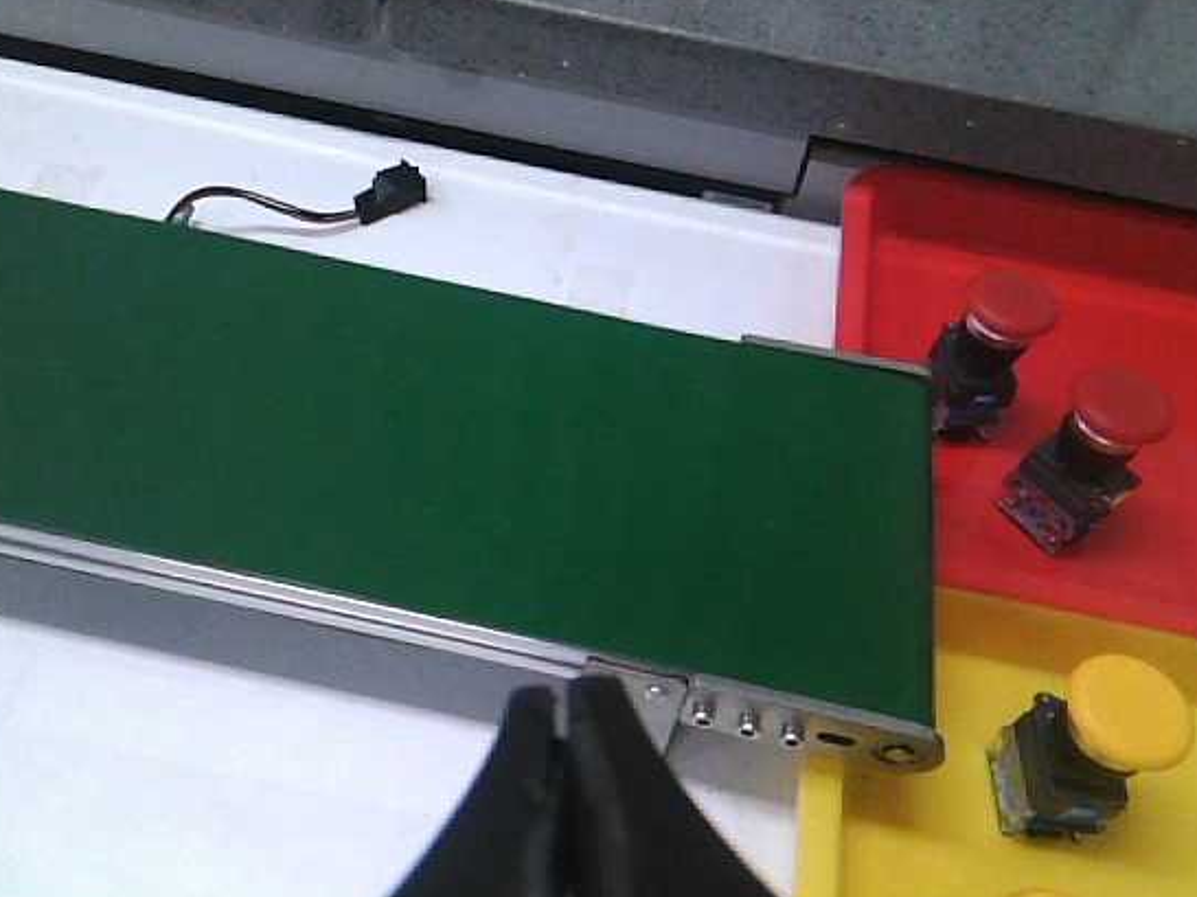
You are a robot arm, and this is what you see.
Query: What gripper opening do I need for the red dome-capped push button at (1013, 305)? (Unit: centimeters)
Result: Looks like 3.7 centimeters.
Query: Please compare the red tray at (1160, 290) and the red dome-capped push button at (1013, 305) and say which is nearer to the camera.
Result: It's the red dome-capped push button.
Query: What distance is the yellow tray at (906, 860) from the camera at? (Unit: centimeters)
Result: It's 37.8 centimeters away.
